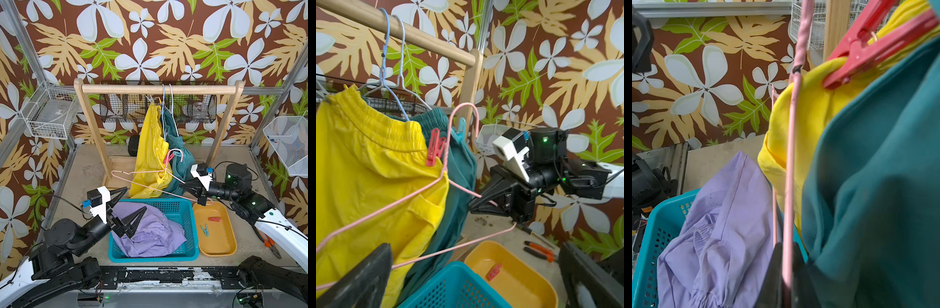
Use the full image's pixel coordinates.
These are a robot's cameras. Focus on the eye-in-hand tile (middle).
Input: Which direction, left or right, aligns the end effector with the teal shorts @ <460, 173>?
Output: left
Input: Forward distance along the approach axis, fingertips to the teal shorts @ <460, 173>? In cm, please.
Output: approx. 16.3 centimeters
